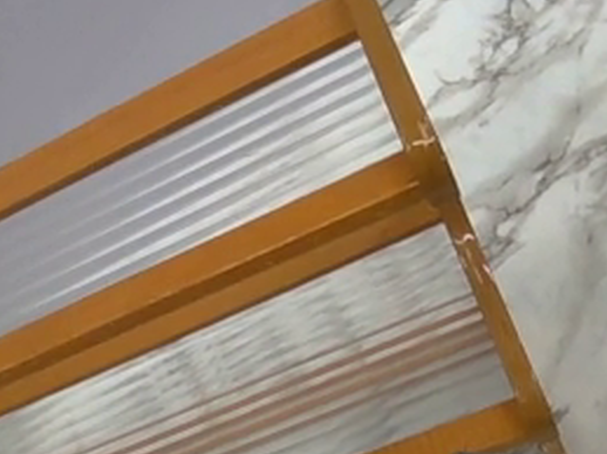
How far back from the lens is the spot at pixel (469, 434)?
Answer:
Roughly 399 mm
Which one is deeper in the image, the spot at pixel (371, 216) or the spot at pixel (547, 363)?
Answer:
The spot at pixel (547, 363)
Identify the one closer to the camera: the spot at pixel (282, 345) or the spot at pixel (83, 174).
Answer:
The spot at pixel (83, 174)
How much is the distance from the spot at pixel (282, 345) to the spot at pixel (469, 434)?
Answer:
Roughly 267 mm
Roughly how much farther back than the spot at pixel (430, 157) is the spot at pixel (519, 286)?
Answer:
Roughly 301 mm
